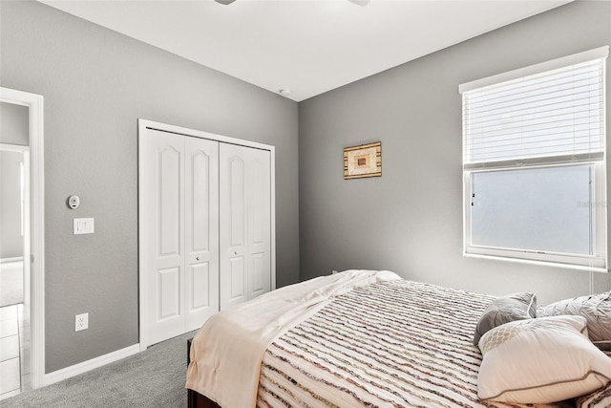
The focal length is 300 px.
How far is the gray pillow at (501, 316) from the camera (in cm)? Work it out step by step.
Opposite edges: (475, 328), (536, 297)
Real size ≈ 32.4 cm
Size in pixels = √((536 − 475)² + (328 − 297)²) = 68 px
Depth = focal length × real size / size in pixels = 300 × 32.4 / 68 = 142.9 cm
